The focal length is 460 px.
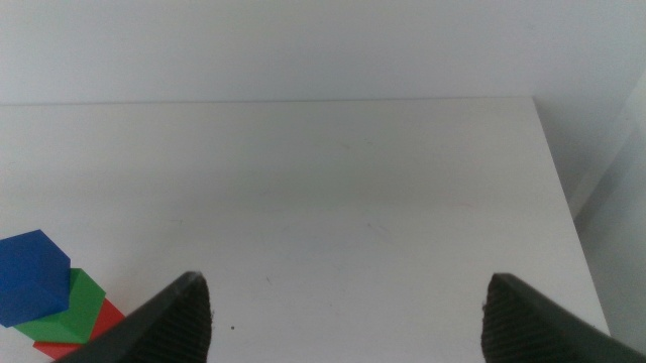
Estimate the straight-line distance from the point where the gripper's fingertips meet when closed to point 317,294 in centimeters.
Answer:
37.2

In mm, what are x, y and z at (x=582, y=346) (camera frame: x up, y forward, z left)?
(-29, 80, -45)

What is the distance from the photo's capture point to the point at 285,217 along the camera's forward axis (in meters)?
0.54

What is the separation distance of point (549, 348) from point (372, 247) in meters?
0.43

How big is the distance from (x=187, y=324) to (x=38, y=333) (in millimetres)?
375

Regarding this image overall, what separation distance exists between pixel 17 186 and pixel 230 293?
1.068ft

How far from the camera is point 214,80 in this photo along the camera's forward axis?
65.4 centimetres

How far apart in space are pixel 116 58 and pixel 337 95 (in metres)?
0.31

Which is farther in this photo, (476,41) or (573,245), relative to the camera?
(476,41)

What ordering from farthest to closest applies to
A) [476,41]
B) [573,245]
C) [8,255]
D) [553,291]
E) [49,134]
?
[49,134] > [476,41] > [573,245] > [553,291] > [8,255]

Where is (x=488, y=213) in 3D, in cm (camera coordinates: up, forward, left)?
(-3.8, 52.9, -19.0)

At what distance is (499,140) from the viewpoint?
0.60m

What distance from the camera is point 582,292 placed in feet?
1.51

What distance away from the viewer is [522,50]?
1.950ft

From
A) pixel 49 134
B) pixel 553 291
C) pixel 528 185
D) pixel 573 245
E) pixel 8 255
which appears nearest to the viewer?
pixel 8 255

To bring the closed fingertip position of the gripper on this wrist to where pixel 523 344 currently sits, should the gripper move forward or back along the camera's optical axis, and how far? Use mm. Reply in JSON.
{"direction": "back", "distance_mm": 22}

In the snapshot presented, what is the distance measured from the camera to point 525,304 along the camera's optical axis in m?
0.10

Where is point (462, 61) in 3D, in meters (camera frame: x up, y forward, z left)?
(0.159, 0.610, -0.186)

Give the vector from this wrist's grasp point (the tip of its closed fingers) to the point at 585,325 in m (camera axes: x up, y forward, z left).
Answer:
(0.004, -0.030, -0.044)

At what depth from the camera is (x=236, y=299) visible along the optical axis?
48.1 cm

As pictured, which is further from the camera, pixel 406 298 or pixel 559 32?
pixel 559 32

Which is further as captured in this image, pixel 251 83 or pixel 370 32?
pixel 251 83

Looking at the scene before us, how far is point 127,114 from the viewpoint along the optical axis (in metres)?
0.67

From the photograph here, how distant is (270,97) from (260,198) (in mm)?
182

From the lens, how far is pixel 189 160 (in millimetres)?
608

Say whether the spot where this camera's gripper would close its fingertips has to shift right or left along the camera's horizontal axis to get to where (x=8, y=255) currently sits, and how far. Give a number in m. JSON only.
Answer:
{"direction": "left", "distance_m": 0.257}

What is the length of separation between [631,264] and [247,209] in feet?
1.75
